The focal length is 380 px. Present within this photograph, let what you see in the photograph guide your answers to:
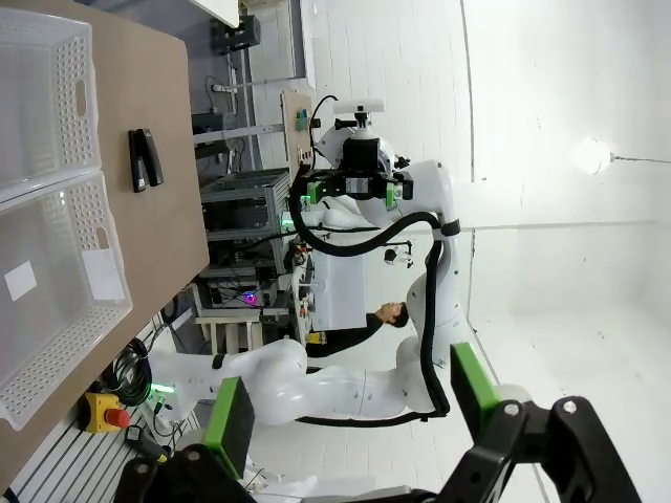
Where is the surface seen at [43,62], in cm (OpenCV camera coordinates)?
(-40.8, -27.1, 36.2)

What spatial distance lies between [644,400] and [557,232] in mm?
2231

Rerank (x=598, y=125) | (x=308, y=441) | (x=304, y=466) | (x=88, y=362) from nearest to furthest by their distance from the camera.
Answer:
(x=88, y=362), (x=304, y=466), (x=308, y=441), (x=598, y=125)

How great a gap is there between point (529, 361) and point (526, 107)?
9.065 feet

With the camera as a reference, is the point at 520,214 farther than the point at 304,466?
Yes

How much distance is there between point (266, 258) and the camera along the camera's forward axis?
9.099 feet

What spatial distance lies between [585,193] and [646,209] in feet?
3.677

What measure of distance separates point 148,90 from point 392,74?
3.346 metres

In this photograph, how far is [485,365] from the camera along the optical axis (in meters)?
3.803

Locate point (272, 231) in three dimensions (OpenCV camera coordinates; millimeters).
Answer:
(-418, -169, 2407)

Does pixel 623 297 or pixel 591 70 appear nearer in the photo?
pixel 591 70

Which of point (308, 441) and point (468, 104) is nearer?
point (308, 441)

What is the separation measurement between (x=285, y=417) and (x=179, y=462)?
0.762 metres

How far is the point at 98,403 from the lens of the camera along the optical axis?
58.0 centimetres

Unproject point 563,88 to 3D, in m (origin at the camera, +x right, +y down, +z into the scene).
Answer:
(2.482, -1.856, 3.379)

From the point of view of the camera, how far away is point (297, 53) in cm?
333.0

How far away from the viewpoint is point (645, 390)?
2839 millimetres

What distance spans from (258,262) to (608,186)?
4.105m

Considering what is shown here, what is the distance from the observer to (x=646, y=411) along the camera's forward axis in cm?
260.2

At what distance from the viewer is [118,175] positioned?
1.939 feet

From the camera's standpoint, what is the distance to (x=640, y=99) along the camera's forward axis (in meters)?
3.267

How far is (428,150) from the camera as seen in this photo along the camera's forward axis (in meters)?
3.796

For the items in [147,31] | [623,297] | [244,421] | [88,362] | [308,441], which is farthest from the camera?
[623,297]
